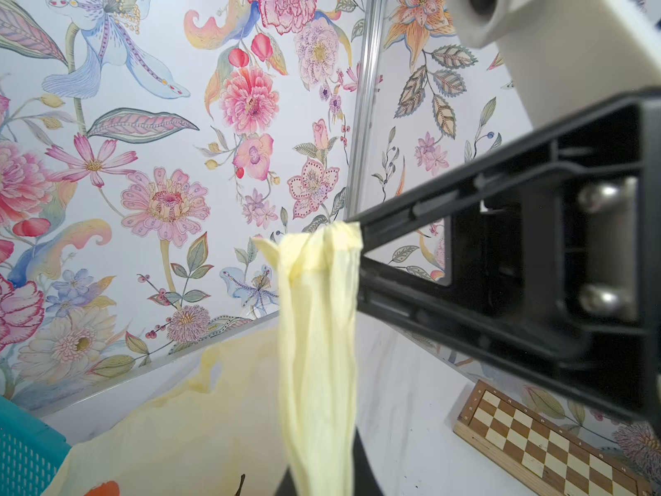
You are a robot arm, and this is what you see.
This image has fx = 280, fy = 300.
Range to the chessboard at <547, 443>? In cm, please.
Looks like 45.5 cm.
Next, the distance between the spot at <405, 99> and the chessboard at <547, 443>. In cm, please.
I'd say 69.5 cm.
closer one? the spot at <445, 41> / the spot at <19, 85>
Going with the spot at <19, 85>.
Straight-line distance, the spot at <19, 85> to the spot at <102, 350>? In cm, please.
~41.4 cm
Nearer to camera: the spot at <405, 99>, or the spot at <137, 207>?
The spot at <137, 207> is in front.
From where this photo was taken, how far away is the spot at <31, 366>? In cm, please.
Estimated at 45.9 cm.
